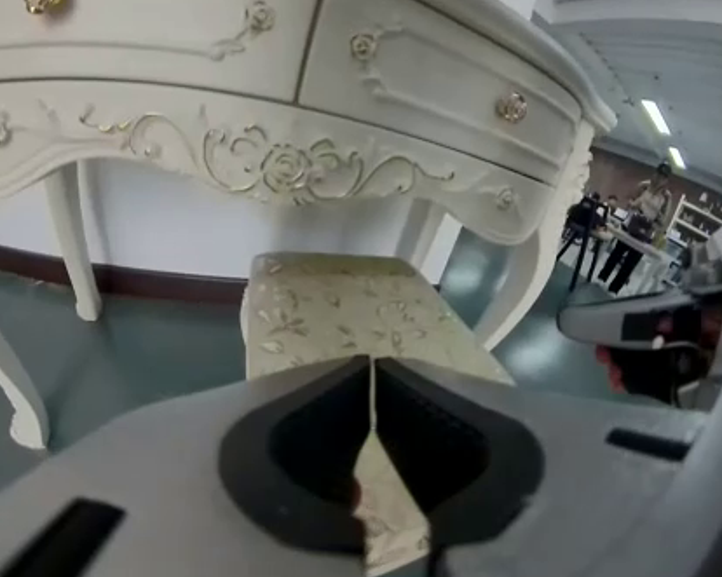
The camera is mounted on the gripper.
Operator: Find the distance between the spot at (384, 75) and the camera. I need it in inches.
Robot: It's roughly 6.8 inches from the lens.
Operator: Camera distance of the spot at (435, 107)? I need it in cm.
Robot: The spot at (435, 107) sits about 19.9 centimetres away.
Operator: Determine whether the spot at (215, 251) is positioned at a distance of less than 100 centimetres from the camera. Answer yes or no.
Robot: yes
